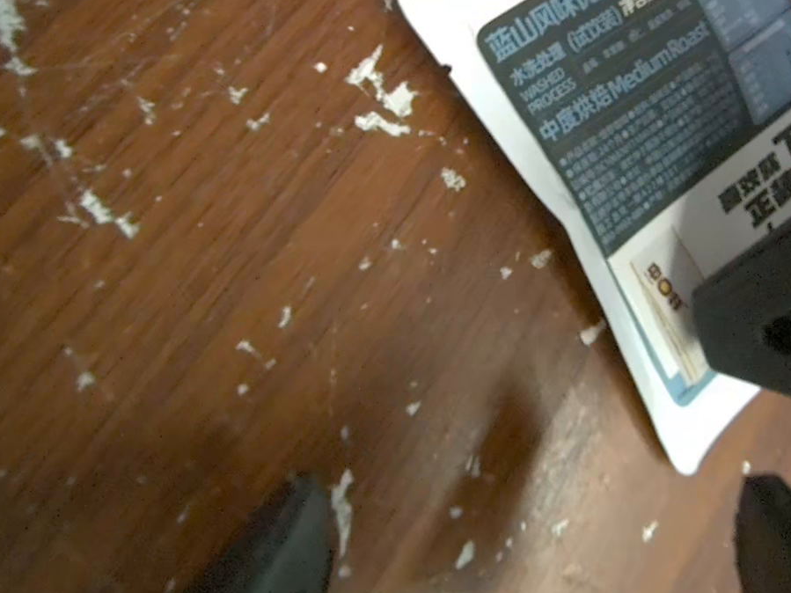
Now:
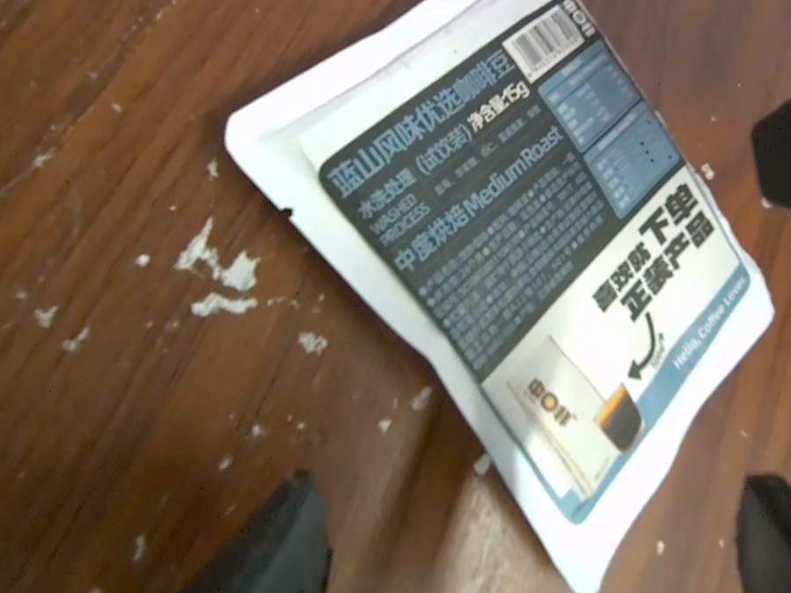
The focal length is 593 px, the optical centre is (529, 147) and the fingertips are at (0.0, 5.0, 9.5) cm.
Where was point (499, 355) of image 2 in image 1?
[625, 235]
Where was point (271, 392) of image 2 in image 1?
[411, 214]
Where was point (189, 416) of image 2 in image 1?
[341, 214]
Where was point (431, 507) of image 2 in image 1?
[539, 361]
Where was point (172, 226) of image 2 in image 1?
[347, 44]
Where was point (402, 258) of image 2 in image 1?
[546, 128]
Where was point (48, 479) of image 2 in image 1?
[221, 234]
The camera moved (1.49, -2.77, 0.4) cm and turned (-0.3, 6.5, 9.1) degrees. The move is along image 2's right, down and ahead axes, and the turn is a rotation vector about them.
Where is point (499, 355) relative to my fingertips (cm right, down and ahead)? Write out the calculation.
Same point in image 1: (625, 235)
Lens distortion: small
Corrected for the turn = (625, 235) rotated by (0.3, -6.5, -9.1) degrees = (569, 220)
Disparity in y = 220 - 355 = -135 px
Pixels from centre = 220 - 147 = 73 px
Depth = (focal length × move down - pixels from centre × move ahead) / disparity = (593 × (-2.77) - 73 × 0.4) / (-135) = (-1642.61 - 29.2) / (-135) = -1671.81 / (-135) = 12.4 cm
Right of the camera ≈ -0.6 cm
Down from the camera ≈ 4.0 cm
Offset = (right, down, depth) - fingertips = (-0.6, 4.0, 12.4) - (0.0, 5.0, 9.5) = (-0.6, -1.0, 2.9) cm
Between the fingers? no
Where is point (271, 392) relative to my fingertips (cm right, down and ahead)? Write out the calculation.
Same point in image 1: (411, 214)
Lens distortion: small
Corrected for the turn = (411, 214) rotated by (0.3, -6.5, -9.1) degrees = (352, 236)
Disparity in y = 236 - 392 = -156 px
Pixels from centre = 236 - 147 = 89 px
Depth = (focal length × move down - pixels from centre × move ahead) / disparity = (593 × (-2.77) - 89 × 0.4) / (-156) = (-1642.61 - 35.6) / (-156) = -1678.21 / (-156) = 10.8 cm
Right of the camera ≈ -4.7 cm
Down from the camera ≈ 4.1 cm
Offset = (right, down, depth) - fingertips = (-4.7, 4.1, 10.8) - (0.0, 5.0, 9.5) = (-4.7, -0.9, 1.3) cm
Between the fingers? no
